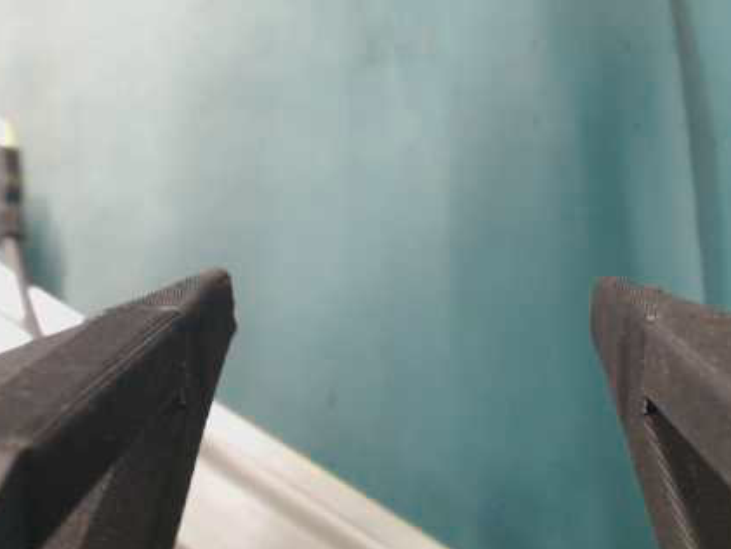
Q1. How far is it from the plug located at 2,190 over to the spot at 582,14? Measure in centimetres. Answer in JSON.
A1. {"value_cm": 23.8}

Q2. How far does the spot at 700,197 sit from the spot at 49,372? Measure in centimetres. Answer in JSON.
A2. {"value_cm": 35.9}

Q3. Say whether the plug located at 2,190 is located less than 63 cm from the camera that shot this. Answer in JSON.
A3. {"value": true}

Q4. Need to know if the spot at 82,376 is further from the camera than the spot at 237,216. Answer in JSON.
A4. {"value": false}

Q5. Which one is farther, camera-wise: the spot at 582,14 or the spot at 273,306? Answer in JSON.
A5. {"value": "spot at 582,14"}

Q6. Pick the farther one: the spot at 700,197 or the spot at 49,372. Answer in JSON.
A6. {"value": "spot at 700,197"}

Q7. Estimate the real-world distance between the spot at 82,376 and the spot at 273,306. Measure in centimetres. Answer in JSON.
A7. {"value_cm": 29.2}

